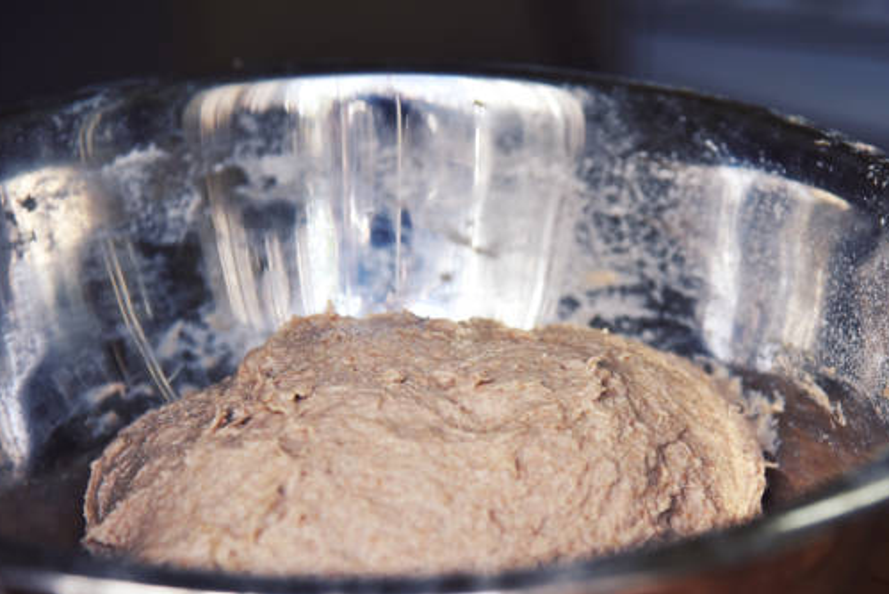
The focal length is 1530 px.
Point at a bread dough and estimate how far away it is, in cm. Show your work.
Pixel: (426, 453)
Edge pixels: (95, 475), (752, 432)
Size in the image = sqrt((752 - 95)^2 + (475 - 432)^2) = 658 px
Physical size ≈ 18.0 cm
Depth = focal length * physical size / size in the image = 1530 * 18.0 / 658 = 41.9 cm
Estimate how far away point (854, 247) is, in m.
0.446
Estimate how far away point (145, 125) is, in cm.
48.8
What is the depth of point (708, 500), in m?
0.430
